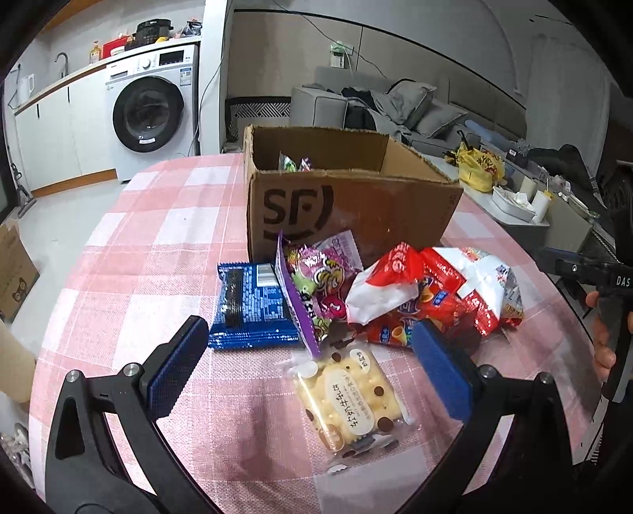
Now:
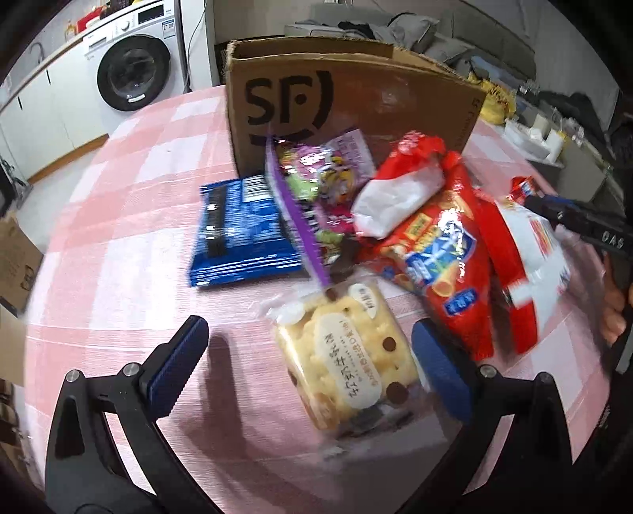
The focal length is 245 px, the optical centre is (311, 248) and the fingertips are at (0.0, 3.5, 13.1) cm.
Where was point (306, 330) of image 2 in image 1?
[319, 381]
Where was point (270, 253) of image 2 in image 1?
[276, 329]
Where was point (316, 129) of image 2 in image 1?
[317, 230]
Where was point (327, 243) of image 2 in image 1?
[320, 326]
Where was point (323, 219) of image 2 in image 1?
[318, 308]
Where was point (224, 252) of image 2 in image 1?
[240, 324]
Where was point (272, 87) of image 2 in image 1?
[286, 197]
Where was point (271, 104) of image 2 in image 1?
[283, 209]
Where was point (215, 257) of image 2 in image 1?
[231, 327]
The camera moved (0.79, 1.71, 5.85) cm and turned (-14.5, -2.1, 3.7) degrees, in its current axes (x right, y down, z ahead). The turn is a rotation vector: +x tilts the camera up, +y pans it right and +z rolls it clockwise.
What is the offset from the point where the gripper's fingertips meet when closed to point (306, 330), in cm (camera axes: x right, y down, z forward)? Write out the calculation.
Same point in image 1: (319, 381)
Lens distortion: too large to triangulate
Depth by eye ~ 12.8 cm
Right of the camera = (x - centre x) * depth / focal length = (306 - 311) * 12.8 / 245 = -0.3 cm
Down from the camera = (y - centre y) * depth / focal length = (330 - 248) * 12.8 / 245 = 4.3 cm
From the fingertips = (right, down, depth) - fingertips = (-0.3, 4.3, 12.8) - (0.0, 3.5, 13.1) = (-0.3, 0.8, -0.3) cm
Is that point where the fingertips would close? yes
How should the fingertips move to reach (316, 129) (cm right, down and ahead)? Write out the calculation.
Same point in image 1: (317, 230)
Lens distortion: too large to triangulate
Depth by eye ~ 19.8 cm
Right of the camera ~ 0.5 cm
Down from the camera ~ -10.5 cm
From the fingertips = (right, down, depth) - fingertips = (0.5, -10.5, 19.8) - (0.0, 3.5, 13.1) = (0.5, -14.0, 6.7) cm
Is that point where the fingertips would close? no
